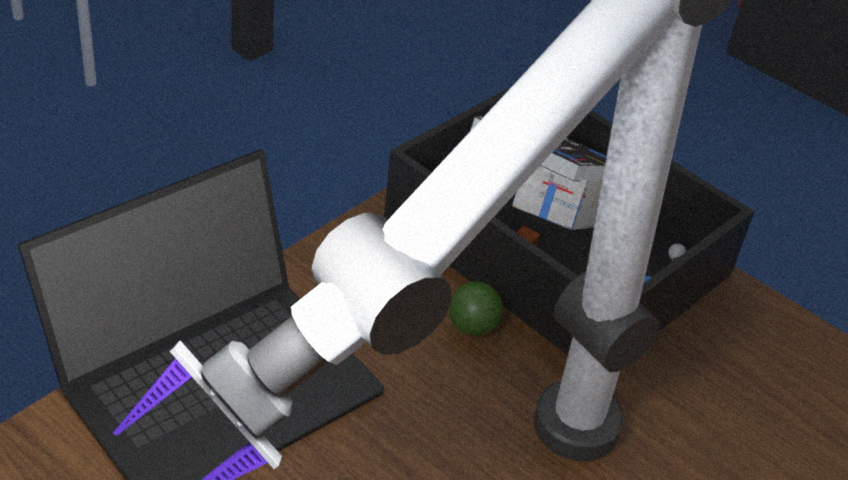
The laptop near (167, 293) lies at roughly 1.5 m from the camera.
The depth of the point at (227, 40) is 3.4 m.
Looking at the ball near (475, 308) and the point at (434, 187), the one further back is the ball near (475, 308).
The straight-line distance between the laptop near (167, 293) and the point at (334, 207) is 1.4 m.
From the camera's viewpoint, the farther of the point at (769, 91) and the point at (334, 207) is the point at (769, 91).
